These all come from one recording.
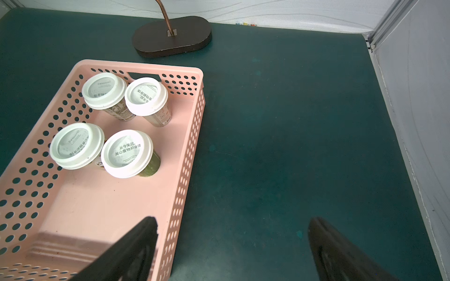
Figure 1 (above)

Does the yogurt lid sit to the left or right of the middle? left
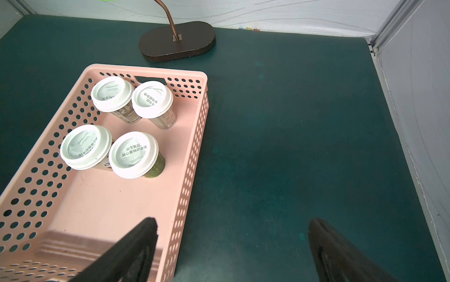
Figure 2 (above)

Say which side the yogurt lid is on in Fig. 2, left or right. left
